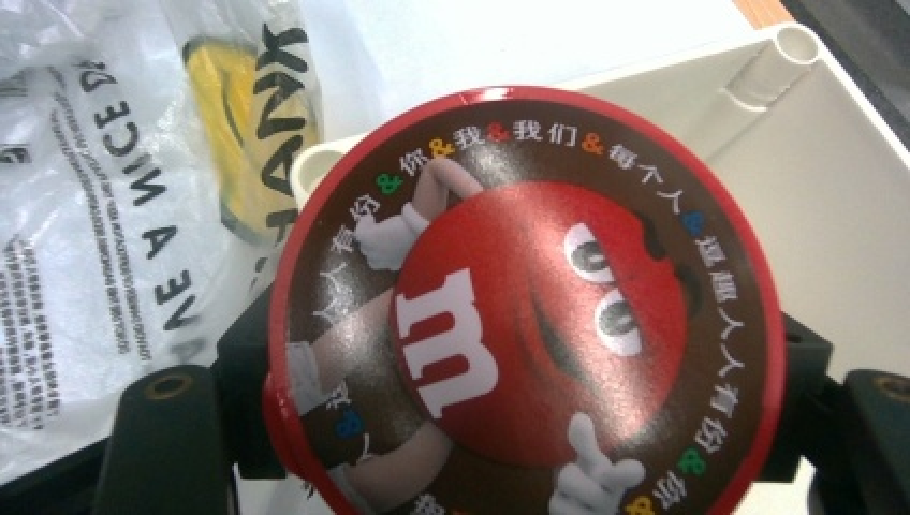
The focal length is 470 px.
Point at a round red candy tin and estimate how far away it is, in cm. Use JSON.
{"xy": [526, 337], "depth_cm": 5.0}
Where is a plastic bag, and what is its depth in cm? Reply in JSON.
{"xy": [147, 211], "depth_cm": 20.1}
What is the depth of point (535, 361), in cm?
5.0
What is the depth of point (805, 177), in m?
0.18
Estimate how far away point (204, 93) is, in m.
0.21
